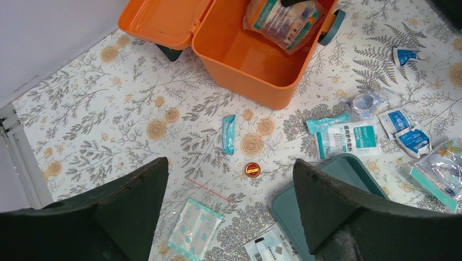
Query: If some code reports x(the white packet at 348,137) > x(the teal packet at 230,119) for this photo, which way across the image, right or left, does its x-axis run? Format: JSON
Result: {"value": "right"}
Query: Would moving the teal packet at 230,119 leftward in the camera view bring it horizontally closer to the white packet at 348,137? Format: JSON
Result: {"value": "no"}
